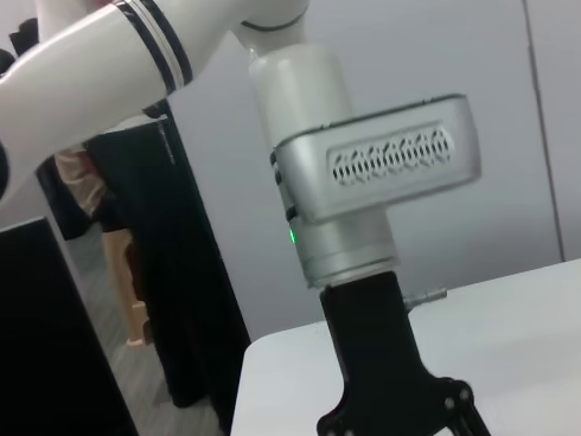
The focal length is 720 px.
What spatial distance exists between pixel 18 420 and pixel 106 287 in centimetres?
226.5

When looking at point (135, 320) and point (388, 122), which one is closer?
point (388, 122)

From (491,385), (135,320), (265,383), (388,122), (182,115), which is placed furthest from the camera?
(135,320)

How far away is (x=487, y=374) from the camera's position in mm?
583

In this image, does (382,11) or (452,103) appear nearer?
(452,103)

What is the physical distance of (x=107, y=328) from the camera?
250.1cm

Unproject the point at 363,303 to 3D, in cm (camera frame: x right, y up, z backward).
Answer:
(3.8, -4.5, -37.3)

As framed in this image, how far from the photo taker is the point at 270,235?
0.873 m

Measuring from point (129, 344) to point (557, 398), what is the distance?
1909 mm

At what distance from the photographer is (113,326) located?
250.3 centimetres

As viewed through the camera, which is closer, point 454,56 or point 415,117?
point 415,117

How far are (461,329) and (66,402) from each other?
0.353 metres

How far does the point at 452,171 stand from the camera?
13.66 inches

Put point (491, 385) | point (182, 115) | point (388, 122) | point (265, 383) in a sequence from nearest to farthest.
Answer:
point (388, 122), point (491, 385), point (265, 383), point (182, 115)

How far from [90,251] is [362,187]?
3.046m

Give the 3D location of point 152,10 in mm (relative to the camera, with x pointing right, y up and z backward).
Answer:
(-68, 103, -361)

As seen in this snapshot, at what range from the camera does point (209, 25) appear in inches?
14.65

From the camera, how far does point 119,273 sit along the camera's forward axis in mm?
2180

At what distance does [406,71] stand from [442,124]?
42.8 centimetres

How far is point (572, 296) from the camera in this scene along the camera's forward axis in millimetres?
652

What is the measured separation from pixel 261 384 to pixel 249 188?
0.874ft

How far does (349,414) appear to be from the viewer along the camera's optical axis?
14.75 inches

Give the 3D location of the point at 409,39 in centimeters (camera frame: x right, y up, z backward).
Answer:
(12.3, 18.5, -74.3)
